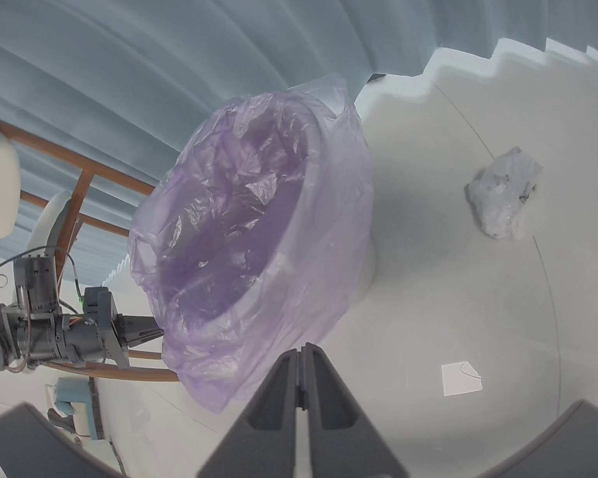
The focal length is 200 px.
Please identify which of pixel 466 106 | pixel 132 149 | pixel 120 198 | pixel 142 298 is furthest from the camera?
pixel 142 298

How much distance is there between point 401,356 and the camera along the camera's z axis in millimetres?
235

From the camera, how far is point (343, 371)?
0.889ft

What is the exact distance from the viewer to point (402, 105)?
0.374 metres

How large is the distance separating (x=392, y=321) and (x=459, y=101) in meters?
0.457

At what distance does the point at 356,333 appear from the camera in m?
0.284

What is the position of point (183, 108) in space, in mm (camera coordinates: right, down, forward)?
(-295, -336, 419)

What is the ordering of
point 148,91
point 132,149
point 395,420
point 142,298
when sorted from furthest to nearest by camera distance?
point 142,298, point 132,149, point 148,91, point 395,420

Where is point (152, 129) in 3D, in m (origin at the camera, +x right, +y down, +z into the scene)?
(-0.358, -0.270, 0.391)

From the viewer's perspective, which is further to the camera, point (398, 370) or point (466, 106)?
point (466, 106)

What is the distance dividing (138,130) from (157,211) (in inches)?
18.83

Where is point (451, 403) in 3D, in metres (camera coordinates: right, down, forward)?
(0.200, 0.214, 0.170)

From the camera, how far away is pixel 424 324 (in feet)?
0.775

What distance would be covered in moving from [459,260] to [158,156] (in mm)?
768

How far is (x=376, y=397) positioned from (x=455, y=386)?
0.112 metres

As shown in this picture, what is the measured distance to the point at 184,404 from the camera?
456 millimetres

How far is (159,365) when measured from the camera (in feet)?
1.867

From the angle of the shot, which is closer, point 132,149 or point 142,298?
point 132,149

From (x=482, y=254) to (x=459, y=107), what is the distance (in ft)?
1.017

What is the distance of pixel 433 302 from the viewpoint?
0.239m

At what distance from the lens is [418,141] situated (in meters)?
0.328

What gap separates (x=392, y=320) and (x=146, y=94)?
0.683 meters
